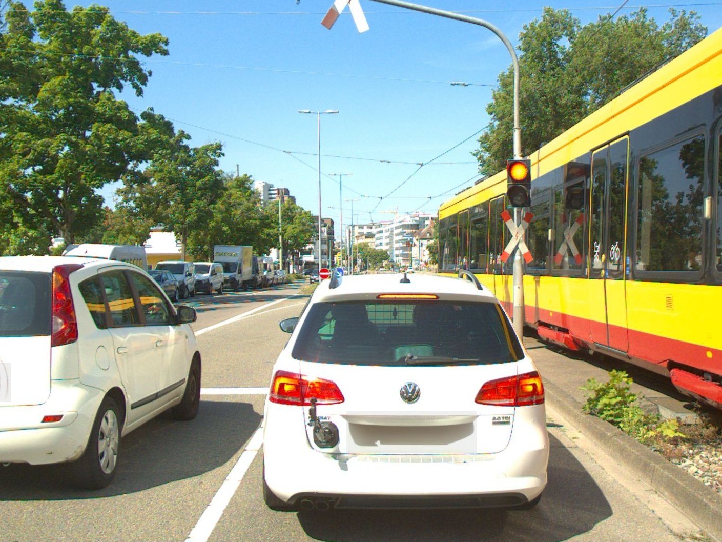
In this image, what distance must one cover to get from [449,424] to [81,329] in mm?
2563

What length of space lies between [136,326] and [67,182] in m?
29.0

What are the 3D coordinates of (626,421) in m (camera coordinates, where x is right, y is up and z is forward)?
(2.26, -1.22, 6.97)

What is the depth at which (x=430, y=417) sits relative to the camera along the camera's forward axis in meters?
4.39

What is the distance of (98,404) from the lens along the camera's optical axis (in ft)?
18.1

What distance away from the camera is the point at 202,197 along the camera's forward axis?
5585cm

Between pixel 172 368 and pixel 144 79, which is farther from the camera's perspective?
pixel 144 79

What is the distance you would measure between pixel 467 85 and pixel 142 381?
51.6 feet

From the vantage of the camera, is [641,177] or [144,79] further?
[144,79]

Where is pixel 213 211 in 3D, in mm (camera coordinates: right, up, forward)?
(-9735, 3792, 55148)

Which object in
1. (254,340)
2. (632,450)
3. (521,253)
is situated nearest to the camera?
(632,450)

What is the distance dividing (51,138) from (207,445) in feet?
99.5

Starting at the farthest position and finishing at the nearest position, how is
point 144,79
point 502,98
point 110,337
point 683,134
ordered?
point 502,98, point 144,79, point 683,134, point 110,337

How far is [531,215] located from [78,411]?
30.8 ft

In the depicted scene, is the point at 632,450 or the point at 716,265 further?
the point at 716,265

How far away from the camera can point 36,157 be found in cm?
3113

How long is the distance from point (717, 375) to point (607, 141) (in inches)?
158

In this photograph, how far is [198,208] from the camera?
182 ft

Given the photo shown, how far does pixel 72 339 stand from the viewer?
17.8 ft

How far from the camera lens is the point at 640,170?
30.3 ft

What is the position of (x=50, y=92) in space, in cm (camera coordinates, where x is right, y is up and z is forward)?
(-1199, 658, 3237)

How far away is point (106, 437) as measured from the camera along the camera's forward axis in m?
5.57

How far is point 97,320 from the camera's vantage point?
227 inches
